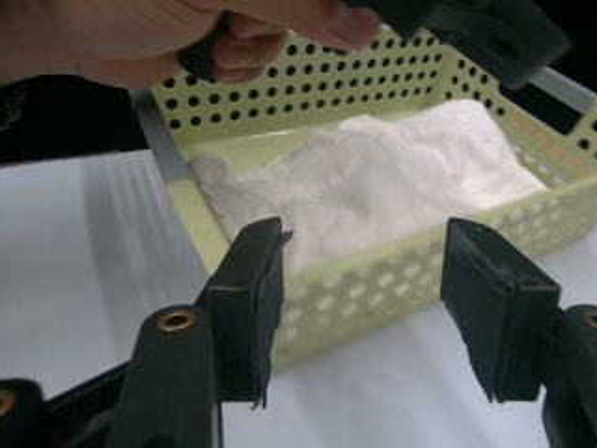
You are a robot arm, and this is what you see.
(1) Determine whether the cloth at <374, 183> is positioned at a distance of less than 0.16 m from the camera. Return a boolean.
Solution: False
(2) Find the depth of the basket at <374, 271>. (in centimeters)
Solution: It's about 16.1 cm away.
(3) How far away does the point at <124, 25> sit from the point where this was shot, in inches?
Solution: About 5.4 in from the camera.
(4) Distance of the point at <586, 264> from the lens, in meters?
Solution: Depth: 0.267 m.
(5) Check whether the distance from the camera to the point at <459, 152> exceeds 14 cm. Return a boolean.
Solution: True
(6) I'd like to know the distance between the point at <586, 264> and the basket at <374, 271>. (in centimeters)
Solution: 20.2 cm
